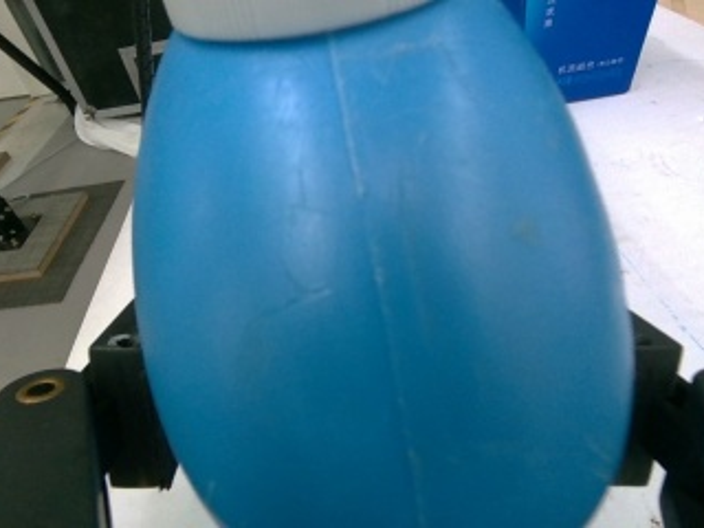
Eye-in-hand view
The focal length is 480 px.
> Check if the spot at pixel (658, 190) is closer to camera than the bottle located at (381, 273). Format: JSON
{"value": false}
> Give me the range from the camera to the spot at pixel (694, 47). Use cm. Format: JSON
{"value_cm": 41.9}
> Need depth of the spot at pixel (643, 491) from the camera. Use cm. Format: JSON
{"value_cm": 17.1}
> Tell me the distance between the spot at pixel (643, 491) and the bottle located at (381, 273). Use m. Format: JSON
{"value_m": 0.171}
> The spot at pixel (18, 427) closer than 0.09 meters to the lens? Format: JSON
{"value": true}
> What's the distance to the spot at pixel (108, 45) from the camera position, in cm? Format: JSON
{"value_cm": 164.8}
